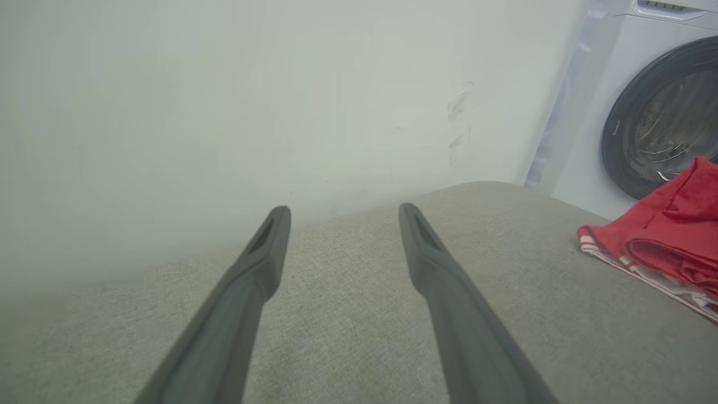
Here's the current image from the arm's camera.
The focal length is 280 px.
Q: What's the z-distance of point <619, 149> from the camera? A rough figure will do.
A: About 73 cm.
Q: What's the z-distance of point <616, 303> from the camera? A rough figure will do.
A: About 24 cm.
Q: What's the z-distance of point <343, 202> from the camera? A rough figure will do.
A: About 57 cm.
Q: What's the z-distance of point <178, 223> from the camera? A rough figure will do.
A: About 40 cm.
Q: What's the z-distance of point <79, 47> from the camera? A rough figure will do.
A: About 27 cm.
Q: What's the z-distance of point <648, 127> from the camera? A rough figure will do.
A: About 68 cm.
